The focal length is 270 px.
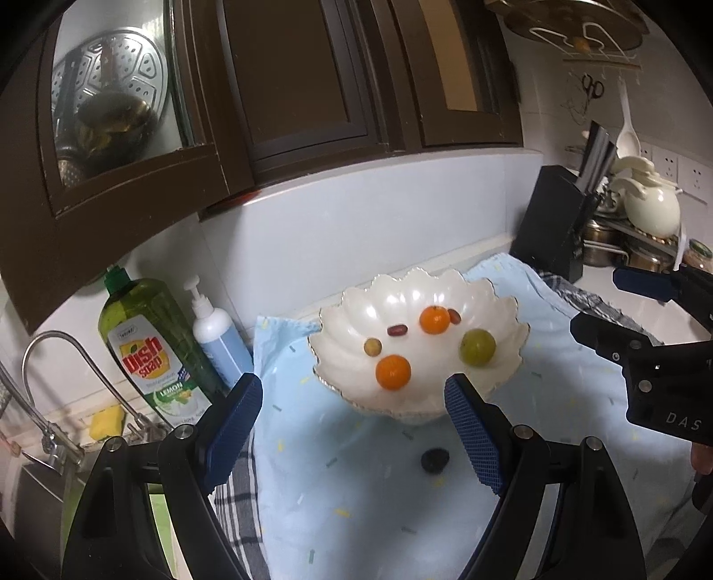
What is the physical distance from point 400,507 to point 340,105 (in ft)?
2.114

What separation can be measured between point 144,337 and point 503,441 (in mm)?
336

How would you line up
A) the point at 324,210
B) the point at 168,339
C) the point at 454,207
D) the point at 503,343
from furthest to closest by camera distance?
1. the point at 454,207
2. the point at 324,210
3. the point at 503,343
4. the point at 168,339

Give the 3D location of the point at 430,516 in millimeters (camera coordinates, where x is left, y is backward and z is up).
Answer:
(-73, -193, -201)

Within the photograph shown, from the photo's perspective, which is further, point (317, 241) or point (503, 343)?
point (317, 241)

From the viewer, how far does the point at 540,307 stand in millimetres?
402

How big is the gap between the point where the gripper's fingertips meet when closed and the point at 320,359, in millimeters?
210

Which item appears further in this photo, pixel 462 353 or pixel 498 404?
pixel 462 353

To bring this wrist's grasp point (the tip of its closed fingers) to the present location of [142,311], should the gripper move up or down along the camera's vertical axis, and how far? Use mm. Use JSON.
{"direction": "up", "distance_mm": 26}

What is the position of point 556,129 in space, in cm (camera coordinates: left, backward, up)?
(-53.1, -45.5, 45.4)

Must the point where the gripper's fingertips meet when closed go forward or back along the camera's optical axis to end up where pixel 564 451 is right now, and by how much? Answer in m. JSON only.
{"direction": "back", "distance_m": 0.073}

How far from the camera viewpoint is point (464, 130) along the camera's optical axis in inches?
18.63

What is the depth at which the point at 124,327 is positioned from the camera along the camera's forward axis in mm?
228

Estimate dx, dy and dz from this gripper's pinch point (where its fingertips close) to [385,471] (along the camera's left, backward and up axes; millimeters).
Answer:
(-34, -115, -140)

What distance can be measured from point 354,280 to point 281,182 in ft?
0.658

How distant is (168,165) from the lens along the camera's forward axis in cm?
19.9

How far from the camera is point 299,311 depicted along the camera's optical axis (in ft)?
1.456

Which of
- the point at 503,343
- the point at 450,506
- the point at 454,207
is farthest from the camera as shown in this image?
the point at 454,207

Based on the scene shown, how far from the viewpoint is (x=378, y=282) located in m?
0.457

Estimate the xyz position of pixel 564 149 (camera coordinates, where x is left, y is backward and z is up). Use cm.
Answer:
(-56.1, -47.4, 40.8)

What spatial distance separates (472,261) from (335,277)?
0.293 metres

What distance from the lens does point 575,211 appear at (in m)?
0.345

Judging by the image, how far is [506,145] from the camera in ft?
1.724

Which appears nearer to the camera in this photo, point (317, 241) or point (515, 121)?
point (317, 241)

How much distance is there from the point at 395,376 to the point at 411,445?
0.281ft

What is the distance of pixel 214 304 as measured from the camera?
0.380 metres

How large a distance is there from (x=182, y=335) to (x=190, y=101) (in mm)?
291
